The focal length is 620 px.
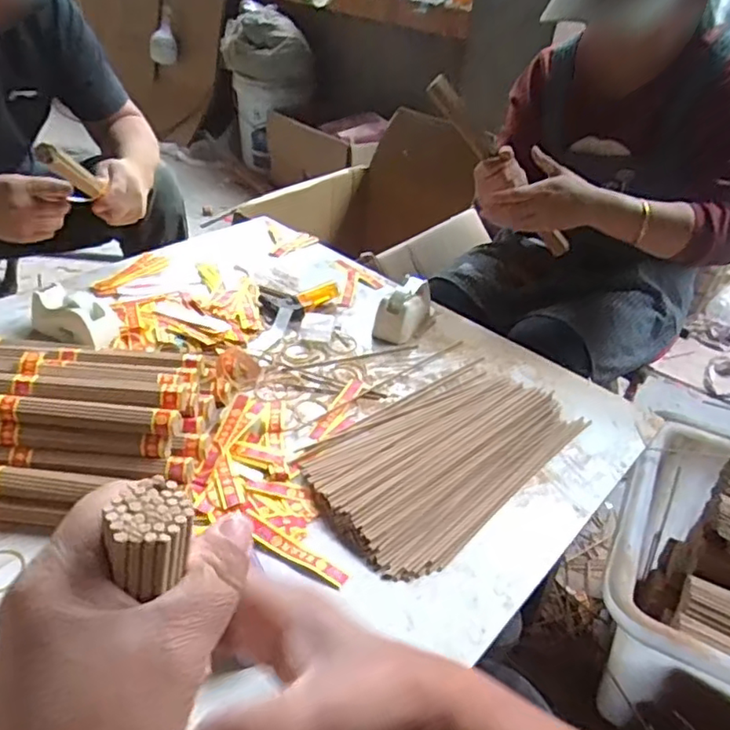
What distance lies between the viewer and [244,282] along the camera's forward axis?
0.95 m

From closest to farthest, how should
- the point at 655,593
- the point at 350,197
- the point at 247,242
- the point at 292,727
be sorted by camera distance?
the point at 292,727 < the point at 655,593 < the point at 247,242 < the point at 350,197

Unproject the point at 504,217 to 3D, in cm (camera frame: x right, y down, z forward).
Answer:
(20.3, -21.6, 89.7)

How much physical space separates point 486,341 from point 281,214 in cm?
56.3

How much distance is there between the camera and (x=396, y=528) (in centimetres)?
59.7

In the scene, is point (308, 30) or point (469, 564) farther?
point (308, 30)

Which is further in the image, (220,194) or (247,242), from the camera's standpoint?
(220,194)

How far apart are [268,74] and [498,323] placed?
162.5 cm

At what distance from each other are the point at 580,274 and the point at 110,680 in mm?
1059

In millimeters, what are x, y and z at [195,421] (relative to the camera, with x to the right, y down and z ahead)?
(-178, 59, 648)

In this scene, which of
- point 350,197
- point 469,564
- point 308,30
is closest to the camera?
point 469,564

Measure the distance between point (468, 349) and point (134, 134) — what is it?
0.69 m

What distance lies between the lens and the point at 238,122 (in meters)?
2.41

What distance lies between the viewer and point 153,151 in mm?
1060

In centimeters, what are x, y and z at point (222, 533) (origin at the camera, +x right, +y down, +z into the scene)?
(-4.9, 5.8, 21.1)

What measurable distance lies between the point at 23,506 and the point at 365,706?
18.09 inches

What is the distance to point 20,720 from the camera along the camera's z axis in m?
0.16

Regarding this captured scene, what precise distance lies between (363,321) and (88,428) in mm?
435

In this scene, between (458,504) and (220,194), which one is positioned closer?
(458,504)

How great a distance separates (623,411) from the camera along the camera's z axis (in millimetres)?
785

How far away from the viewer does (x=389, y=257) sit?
1.12m

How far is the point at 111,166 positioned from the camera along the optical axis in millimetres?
905

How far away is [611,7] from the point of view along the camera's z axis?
0.89 metres
